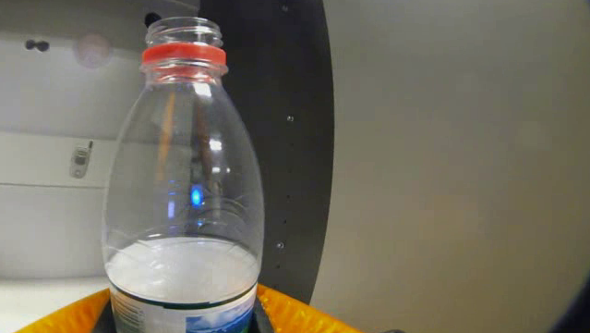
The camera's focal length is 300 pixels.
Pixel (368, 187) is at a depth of 26 centimetres.
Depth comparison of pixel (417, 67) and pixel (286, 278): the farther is pixel (286, 278).
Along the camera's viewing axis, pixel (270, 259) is 33 centimetres out.
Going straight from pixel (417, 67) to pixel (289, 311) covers 23 centimetres.
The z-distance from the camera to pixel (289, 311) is 12 centimetres.
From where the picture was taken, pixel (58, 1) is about 26 centimetres away.
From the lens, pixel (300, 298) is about 30 centimetres away.
